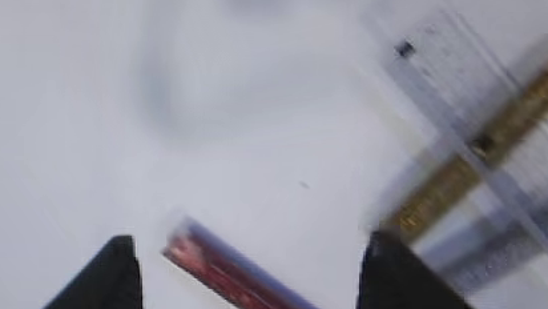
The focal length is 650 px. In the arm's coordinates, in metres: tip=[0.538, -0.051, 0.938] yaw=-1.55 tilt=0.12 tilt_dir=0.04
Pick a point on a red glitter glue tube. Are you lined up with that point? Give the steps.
Red glitter glue tube: pixel (226, 272)
Spot straight below the gripper: (242, 68)
Offset right in the image ≈ -0.007 m
Offset up in the image ≈ -0.083 m
Image right, in the arm's axes = (cos(yaw), sin(yaw)) = (cos(-1.55), sin(-1.55)) = (0.021, -1.000)
Image up, in the arm's axes = (-sin(yaw), cos(yaw)) = (1.000, 0.021)
Move = offset right * image right + offset up * image up = -0.007 * (0.021, -1.000) + (-0.083) * (1.000, 0.021) = (-0.083, 0.005) m
Goal = tip + move = (0.538, -0.051) + (-0.083, 0.005) = (0.455, -0.046) m
Length of the move = sqrt((-0.083)^2 + 0.005^2) = 0.083 m
Lined up (within 0.02 m)? 0.083 >= 0.02, so no
